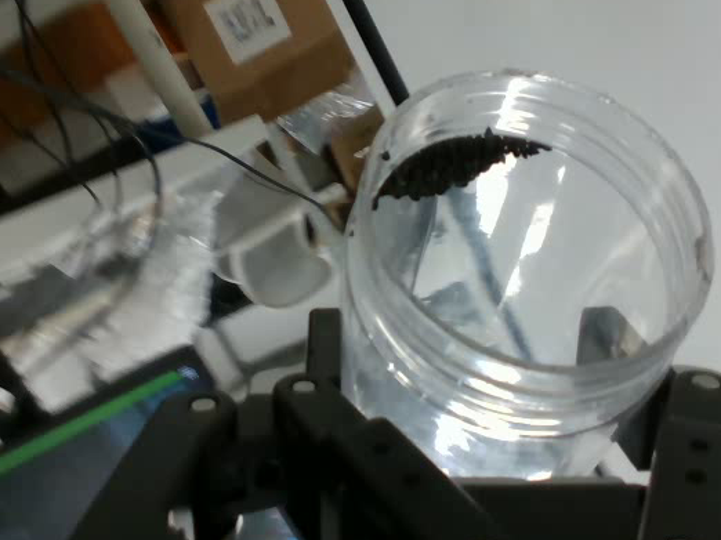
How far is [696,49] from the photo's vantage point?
36.48 inches

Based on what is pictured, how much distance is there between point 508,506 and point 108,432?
891mm

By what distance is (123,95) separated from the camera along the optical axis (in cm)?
117.5

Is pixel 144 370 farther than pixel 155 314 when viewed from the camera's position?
No

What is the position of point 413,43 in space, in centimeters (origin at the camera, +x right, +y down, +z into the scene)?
(6.4, -27.3, 100.2)

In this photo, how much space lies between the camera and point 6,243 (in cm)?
65.5

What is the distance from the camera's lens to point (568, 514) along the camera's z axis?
0.11 m

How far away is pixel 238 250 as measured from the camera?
7.747ft

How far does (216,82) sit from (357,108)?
9.18 inches

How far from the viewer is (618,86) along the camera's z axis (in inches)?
37.87

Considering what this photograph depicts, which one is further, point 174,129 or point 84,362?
point 84,362

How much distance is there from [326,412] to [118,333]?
1.83 meters

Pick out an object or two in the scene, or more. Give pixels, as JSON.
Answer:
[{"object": "jar", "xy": [524, 274]}]

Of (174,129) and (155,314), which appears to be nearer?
(174,129)

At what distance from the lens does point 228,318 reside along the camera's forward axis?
3.99m

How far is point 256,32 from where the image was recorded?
1.24 meters

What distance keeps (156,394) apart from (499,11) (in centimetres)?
58.5

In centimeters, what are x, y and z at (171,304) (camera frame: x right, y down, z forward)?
(-41.6, 7.6, 183.5)
